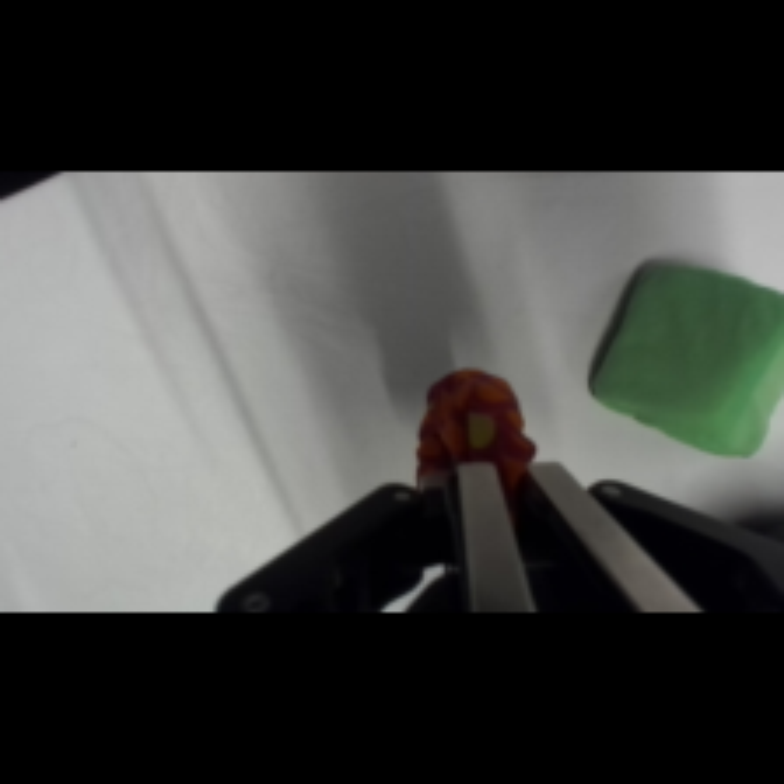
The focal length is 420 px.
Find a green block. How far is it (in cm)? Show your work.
Position in the image: (694, 358)
Endpoints: (669, 433), (730, 276)
Apparent span = √((730 − 669)² + (433 − 276)²) = 168 px
Actual span ≈ 7.9 cm
Depth = focal length × actual span / apparent span = 420 × 7.9 / 168 = 19.8 cm
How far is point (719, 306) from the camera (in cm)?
19.9
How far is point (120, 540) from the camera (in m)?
0.27
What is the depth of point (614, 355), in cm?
22.3
